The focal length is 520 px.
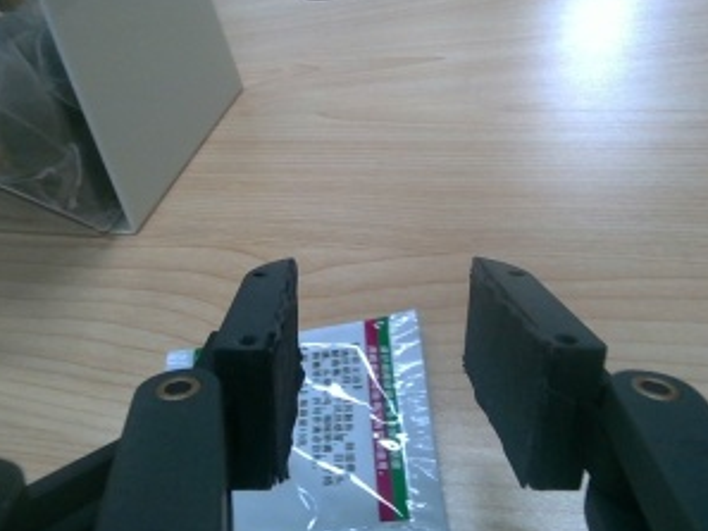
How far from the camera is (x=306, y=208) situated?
21.9 centimetres

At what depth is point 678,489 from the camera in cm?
5.0

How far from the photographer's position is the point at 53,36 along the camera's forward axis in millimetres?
183

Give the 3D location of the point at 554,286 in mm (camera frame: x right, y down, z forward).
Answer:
(65, 7, 169)

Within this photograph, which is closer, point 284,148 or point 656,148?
point 656,148

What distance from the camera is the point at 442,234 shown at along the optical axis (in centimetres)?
19.4

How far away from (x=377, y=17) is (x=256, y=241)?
20.6 cm

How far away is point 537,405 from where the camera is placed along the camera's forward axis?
7.2cm

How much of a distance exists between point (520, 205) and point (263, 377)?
0.490 ft

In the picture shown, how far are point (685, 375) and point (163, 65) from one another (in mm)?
238

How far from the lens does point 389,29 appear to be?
1.060ft

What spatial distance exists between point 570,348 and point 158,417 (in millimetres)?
53

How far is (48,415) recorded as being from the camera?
171mm

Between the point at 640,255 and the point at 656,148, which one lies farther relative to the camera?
the point at 656,148

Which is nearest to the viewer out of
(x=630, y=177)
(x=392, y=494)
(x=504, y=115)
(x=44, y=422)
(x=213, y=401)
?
(x=213, y=401)

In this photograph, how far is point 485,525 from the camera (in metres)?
0.13

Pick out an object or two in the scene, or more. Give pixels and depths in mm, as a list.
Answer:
- silver packet (354, 425): 142 mm

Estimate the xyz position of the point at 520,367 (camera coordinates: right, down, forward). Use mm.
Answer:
(24, 15, 76)
